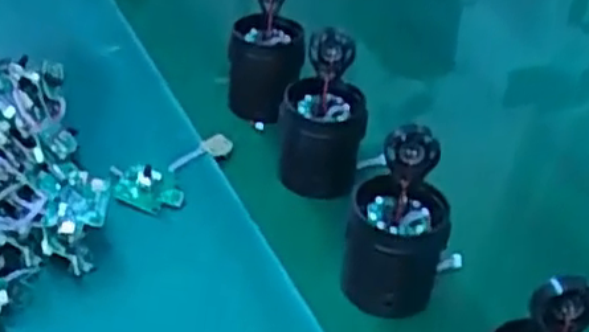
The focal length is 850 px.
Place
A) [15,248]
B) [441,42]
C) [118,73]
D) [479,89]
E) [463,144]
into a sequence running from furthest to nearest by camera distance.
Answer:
1. [463,144]
2. [479,89]
3. [441,42]
4. [118,73]
5. [15,248]

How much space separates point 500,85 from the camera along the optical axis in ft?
4.203

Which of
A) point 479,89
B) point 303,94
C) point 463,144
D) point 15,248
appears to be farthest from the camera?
point 463,144

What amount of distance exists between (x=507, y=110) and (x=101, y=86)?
0.874 meters

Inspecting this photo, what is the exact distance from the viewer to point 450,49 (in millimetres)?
1163

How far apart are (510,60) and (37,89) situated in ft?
2.698

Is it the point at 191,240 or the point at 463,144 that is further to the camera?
the point at 463,144

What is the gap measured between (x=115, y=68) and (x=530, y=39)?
0.692 meters

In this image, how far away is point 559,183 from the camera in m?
1.573

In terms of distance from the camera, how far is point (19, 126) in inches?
20.89

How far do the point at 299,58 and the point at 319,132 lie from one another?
0.109m

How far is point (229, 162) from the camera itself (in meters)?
0.617

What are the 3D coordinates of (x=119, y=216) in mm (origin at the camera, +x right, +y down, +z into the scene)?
(-113, 33, 542)

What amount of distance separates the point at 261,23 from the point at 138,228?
7.83 inches

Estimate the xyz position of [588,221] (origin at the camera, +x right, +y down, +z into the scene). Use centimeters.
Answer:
(55.6, 10.6, 164.6)

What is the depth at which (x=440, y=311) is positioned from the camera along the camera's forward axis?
67.64 inches

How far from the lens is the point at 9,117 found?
51.9 centimetres

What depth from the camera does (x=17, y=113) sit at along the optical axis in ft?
1.727

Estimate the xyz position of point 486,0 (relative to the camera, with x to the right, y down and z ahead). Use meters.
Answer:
(0.243, -0.211, 1.099)

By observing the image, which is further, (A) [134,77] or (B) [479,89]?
(B) [479,89]

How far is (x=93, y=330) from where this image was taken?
1.536 ft

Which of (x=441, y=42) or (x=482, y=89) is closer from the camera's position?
(x=441, y=42)

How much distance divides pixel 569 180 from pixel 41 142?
3.996ft
